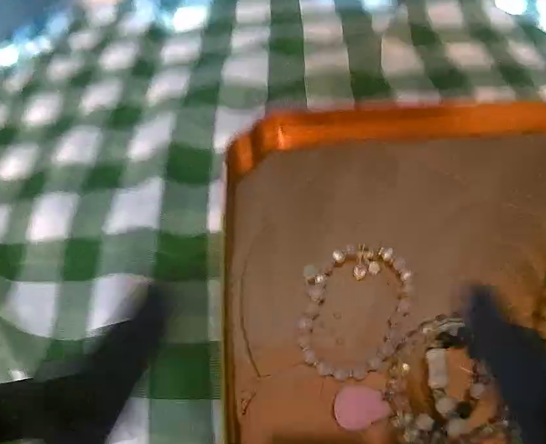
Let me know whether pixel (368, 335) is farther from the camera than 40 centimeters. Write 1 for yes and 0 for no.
0

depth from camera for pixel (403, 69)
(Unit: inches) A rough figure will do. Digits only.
10

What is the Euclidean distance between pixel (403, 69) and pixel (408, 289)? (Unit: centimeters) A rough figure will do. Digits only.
17

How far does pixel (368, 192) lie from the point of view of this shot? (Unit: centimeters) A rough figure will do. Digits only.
21

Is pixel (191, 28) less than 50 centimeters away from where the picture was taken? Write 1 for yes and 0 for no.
1

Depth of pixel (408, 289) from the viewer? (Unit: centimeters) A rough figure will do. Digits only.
17

